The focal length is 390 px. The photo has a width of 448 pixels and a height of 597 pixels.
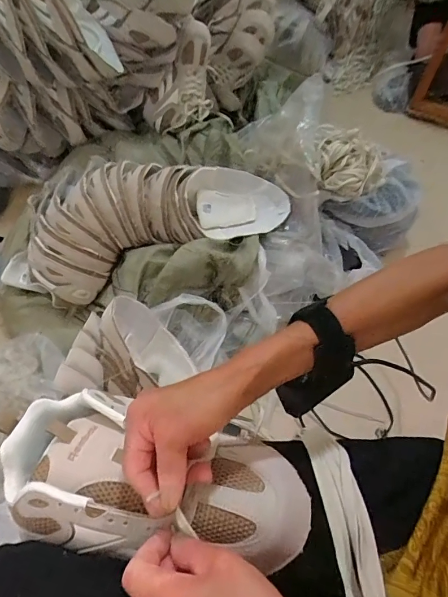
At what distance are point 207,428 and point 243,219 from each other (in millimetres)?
644

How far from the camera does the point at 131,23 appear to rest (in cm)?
79.0

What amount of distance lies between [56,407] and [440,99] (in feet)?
4.917

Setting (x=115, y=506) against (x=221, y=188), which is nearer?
(x=115, y=506)

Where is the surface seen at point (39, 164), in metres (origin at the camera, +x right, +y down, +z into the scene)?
(-0.472, -0.343, 0.995)

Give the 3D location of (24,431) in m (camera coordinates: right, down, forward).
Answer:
(-0.176, 0.117, 0.344)

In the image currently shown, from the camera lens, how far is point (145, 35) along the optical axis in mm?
807

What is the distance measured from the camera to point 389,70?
53.36 inches

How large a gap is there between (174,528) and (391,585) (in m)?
0.164

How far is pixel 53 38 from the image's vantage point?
729 mm

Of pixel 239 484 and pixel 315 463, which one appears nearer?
pixel 239 484

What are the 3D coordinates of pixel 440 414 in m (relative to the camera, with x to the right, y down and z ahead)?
(0.500, 0.267, 0.908)

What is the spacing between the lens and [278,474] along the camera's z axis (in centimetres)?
31.5

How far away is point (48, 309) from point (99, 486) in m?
0.510

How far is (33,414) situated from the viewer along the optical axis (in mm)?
356

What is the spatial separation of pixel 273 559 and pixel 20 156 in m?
1.040

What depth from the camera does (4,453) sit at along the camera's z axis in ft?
1.083

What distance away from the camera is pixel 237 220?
0.846 metres

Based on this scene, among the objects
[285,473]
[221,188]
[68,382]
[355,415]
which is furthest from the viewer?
[221,188]

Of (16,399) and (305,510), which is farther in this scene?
(16,399)

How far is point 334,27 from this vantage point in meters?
1.321

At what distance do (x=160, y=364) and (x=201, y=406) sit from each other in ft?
1.500

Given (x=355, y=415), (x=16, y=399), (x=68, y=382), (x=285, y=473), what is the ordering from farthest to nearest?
(x=355, y=415)
(x=16, y=399)
(x=68, y=382)
(x=285, y=473)
